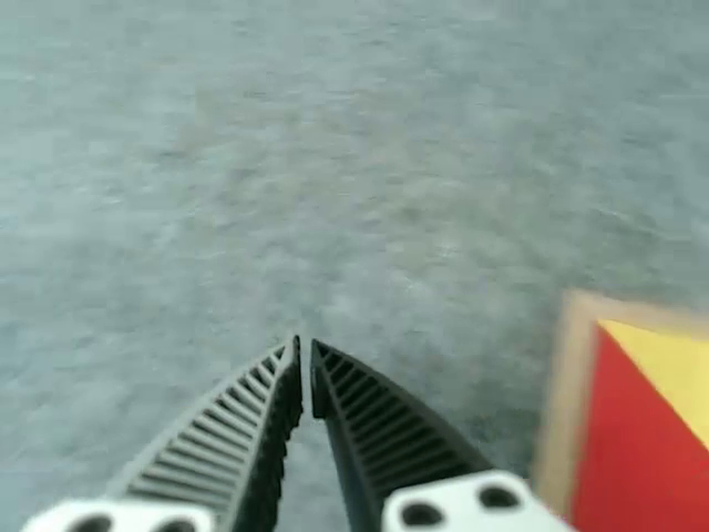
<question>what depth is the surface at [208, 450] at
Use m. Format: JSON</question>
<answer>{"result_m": 0.090}</answer>
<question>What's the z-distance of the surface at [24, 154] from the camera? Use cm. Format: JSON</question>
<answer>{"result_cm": 26.4}</answer>
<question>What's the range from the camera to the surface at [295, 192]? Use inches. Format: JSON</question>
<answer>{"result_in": 9.0}</answer>
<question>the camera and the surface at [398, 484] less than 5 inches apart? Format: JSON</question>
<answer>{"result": true}</answer>
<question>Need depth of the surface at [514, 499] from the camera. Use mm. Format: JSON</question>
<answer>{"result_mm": 75}</answer>
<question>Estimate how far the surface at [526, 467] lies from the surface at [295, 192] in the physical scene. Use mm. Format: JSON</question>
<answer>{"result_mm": 145}</answer>
